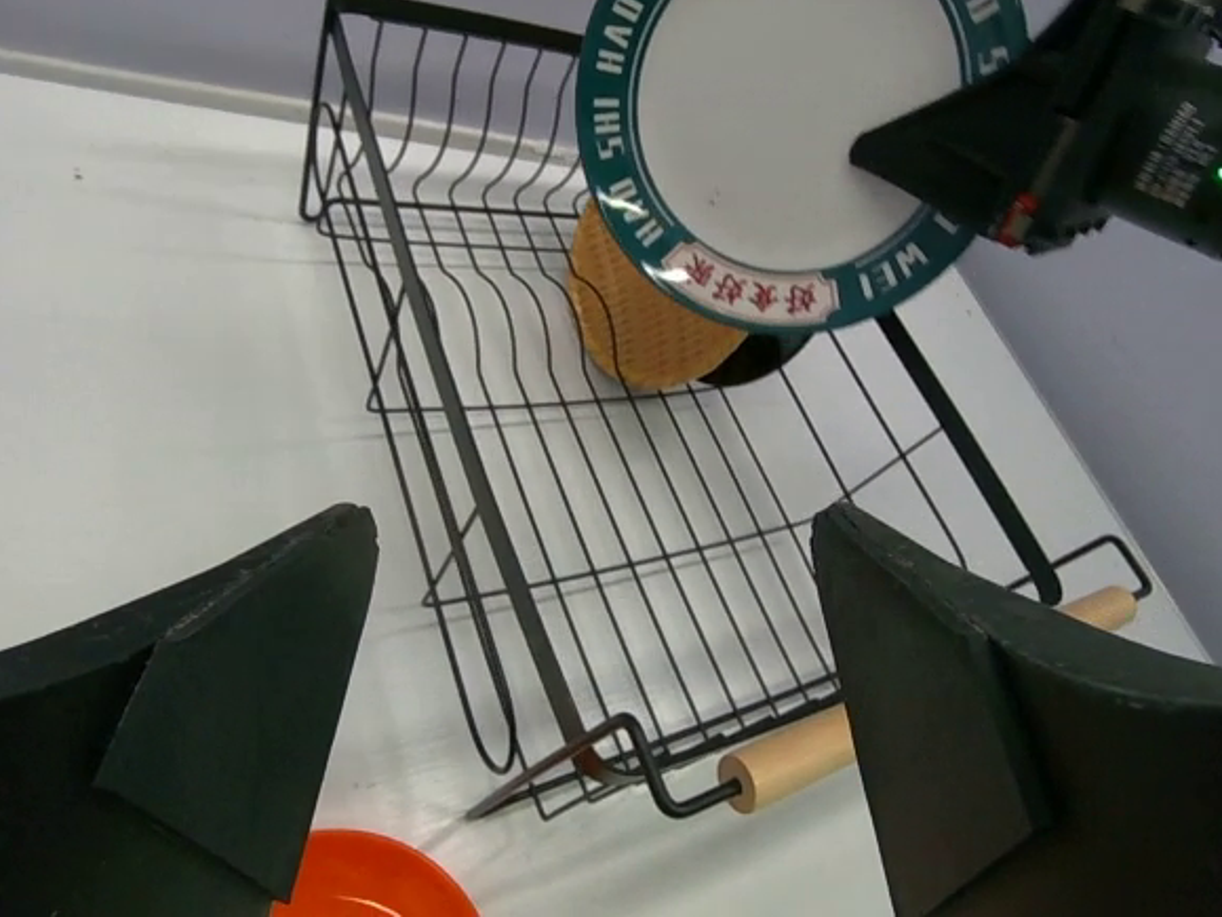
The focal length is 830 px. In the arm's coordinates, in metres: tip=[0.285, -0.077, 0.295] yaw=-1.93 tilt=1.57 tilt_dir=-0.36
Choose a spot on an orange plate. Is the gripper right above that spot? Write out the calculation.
Orange plate: pixel (355, 873)
Spot straight below the gripper: (325, 841)
Error right in the image ≈ 0.014 m
Error up in the image ≈ -0.013 m
Image right, in the arm's axes = (cos(yaw), sin(yaw)) = (cos(-1.93), sin(-1.93)) = (-0.352, -0.936)
Image up, in the arm's axes = (-sin(yaw), cos(yaw)) = (0.936, -0.352)
Move = error right · image right + error up · image up = 0.014 · (-0.352, -0.936) + (-0.013) · (0.936, -0.352) = (-0.017, -0.009) m
Target = tip + move = (0.285, -0.077) + (-0.017, -0.009) = (0.268, -0.086) m
Distance to move = √((-0.017)² + (-0.009)²) = 0.019 m
Lined up (within 0.02 m)? 0.019 < 0.02, so yes
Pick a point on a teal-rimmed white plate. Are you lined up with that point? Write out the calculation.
Teal-rimmed white plate: pixel (757, 32)
Spot straight below the gripper: (325, 841)
Error right in the image ≈ 0.076 m
Error up in the image ≈ 0.274 m
Image right, in the arm's axes = (cos(yaw), sin(yaw)) = (cos(-1.93), sin(-1.93)) = (-0.352, -0.936)
Image up, in the arm's axes = (-sin(yaw), cos(yaw)) = (0.936, -0.352)
Move = error right · image right + error up · image up = 0.076 · (-0.352, -0.936) + 0.274 · (0.936, -0.352) = (0.230, -0.168) m
Target = tip + move = (0.285, -0.077) + (0.230, -0.168) = (0.515, -0.245) m
Distance to move = √(0.230² + (-0.168)²) = 0.285 m
Lined up (within 0.02 m)? 0.285 ≥ 0.02, so no
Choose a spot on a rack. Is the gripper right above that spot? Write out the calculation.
Rack: pixel (612, 536)
Spot straight below the gripper: (325, 841)
Error right in the image ≈ 0.133 m
Error up in the image ≈ 0.186 m
Image right, in the arm's axes = (cos(yaw), sin(yaw)) = (cos(-1.93), sin(-1.93)) = (-0.352, -0.936)
Image up, in the arm's axes = (-sin(yaw), cos(yaw)) = (0.936, -0.352)
Move = error right · image right + error up · image up = 0.133 · (-0.352, -0.936) + 0.186 · (0.936, -0.352) = (0.127, -0.190) m
Target = tip + move = (0.285, -0.077) + (0.127, -0.190) = (0.412, -0.267) m
Distance to move = √(0.127² + (-0.190)²) = 0.229 m
Lined up (within 0.02 m)? 0.229 ≥ 0.02, so no
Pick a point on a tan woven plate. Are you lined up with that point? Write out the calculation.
Tan woven plate: pixel (649, 342)
Spot straight below the gripper: (325, 841)
Error right in the image ≈ 0.136 m
Error up in the image ≈ 0.307 m
Image right, in the arm's axes = (cos(yaw), sin(yaw)) = (cos(-1.93), sin(-1.93)) = (-0.352, -0.936)
Image up, in the arm's axes = (-sin(yaw), cos(yaw)) = (0.936, -0.352)
Move = error right · image right + error up · image up = 0.136 · (-0.352, -0.936) + 0.307 · (0.936, -0.352) = (0.239, -0.235) m
Target = tip + move = (0.285, -0.077) + (0.239, -0.235) = (0.524, -0.312) m
Distance to move = √(0.239² + (-0.235)²) = 0.335 m
Lined up (within 0.02 m)? 0.335 ≥ 0.02, so no
